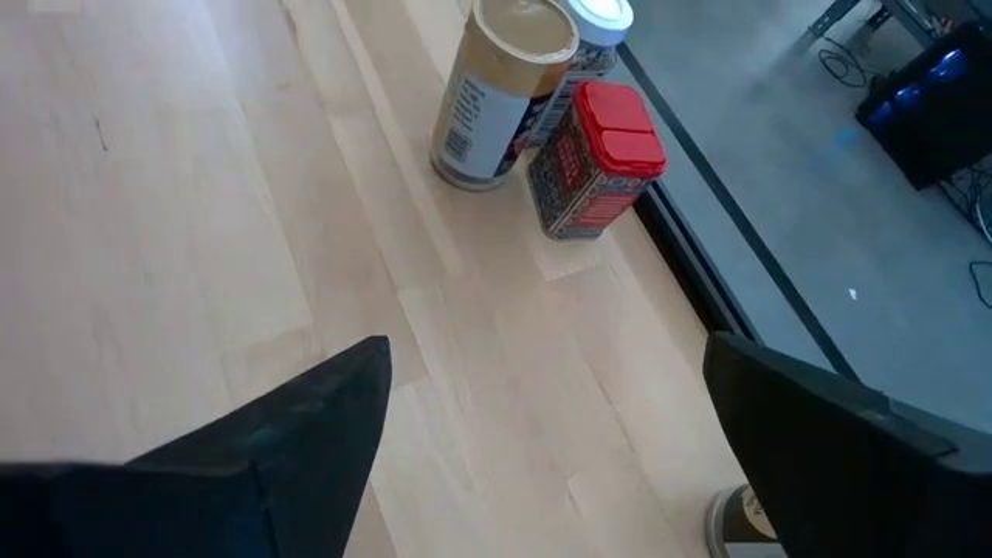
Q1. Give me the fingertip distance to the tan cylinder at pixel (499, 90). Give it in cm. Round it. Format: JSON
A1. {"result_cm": 19}

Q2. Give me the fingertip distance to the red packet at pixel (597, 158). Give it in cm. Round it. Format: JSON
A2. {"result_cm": 20}

